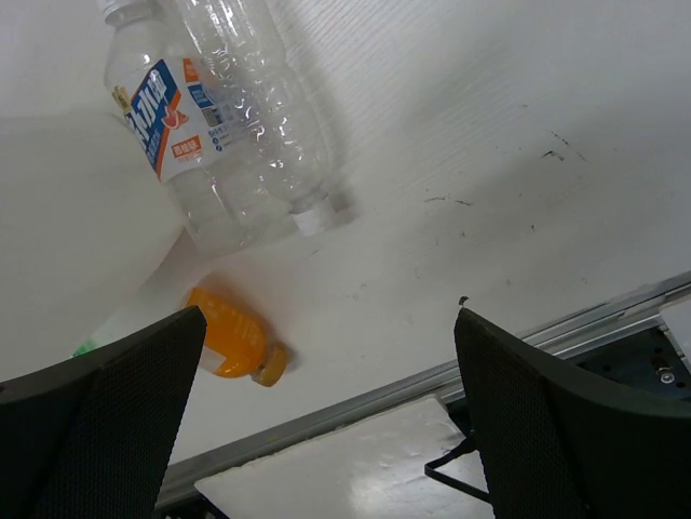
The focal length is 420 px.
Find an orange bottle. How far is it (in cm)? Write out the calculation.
Pixel: (239, 350)
Edge pixels: (215, 373), (247, 313)
Apparent size = √((247 - 215)² + (373 - 313)²) = 68 px
Actual size ≈ 6.2 cm
Distance = focal length × actual size / apparent size = 420 × 6.2 / 68 = 38.3 cm
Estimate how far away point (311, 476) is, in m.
0.53
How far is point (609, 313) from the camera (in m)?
0.34
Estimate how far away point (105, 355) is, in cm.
9.7
